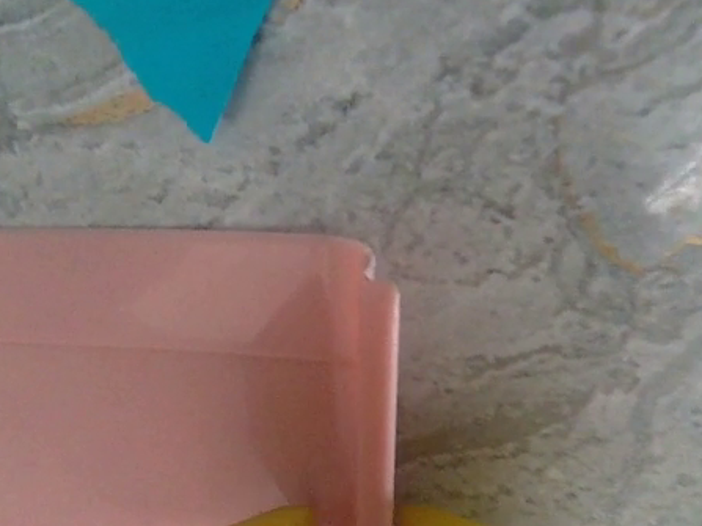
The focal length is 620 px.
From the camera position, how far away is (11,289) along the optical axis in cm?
8.1

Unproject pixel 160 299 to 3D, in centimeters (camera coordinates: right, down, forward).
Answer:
(-2.4, 0.5, 7.8)

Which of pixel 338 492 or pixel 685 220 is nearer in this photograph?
pixel 685 220

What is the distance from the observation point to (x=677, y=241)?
6.5cm

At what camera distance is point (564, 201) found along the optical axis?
0.07 m

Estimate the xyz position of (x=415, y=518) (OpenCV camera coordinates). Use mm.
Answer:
(8, 33, 78)

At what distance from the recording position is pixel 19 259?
7.9 cm

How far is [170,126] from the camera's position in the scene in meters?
0.07

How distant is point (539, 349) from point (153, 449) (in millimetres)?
56

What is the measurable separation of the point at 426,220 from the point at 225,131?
0.95 inches

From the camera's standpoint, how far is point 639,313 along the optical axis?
0.227 ft

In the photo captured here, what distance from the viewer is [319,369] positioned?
0.08 m

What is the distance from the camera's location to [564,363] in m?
0.07

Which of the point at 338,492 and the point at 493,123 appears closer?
the point at 493,123

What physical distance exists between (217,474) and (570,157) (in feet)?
0.21

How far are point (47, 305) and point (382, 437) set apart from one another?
48 mm

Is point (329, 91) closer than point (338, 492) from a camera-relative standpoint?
Yes

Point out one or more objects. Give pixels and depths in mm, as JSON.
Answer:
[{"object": "pink dustpan", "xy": [73, 385], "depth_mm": 85}]
